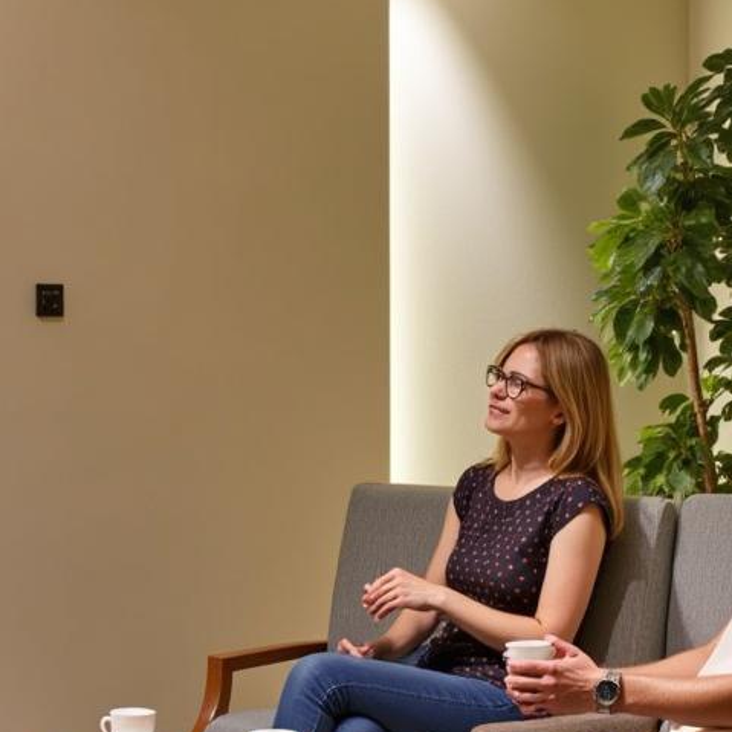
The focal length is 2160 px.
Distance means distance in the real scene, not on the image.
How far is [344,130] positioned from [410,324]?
0.66 metres

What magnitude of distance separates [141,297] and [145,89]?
0.52 metres

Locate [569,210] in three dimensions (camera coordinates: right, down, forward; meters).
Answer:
(0.59, -0.46, 6.42)

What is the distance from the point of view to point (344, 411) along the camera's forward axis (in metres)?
5.75

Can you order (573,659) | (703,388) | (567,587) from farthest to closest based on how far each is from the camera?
1. (703,388)
2. (567,587)
3. (573,659)

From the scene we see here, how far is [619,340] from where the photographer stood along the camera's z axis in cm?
601

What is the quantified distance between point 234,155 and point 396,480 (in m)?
1.12

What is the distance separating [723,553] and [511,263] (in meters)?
2.52

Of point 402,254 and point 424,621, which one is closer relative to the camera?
point 424,621

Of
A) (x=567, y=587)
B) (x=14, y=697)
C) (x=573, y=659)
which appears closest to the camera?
(x=573, y=659)

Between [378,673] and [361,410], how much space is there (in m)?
1.93

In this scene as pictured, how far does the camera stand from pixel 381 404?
230 inches

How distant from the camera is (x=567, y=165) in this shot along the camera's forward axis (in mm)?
6420

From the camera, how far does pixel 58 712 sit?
5253 millimetres

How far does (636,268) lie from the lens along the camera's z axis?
232 inches

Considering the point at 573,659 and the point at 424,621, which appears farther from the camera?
the point at 424,621

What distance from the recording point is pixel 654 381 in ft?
21.5

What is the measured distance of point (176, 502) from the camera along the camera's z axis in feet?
17.9

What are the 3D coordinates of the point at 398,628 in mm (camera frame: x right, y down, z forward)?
(62, 513, 4223)

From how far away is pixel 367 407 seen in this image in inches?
228

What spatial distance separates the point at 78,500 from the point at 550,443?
1.53 m

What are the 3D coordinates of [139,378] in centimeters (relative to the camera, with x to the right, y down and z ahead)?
(-56, 3, 538)
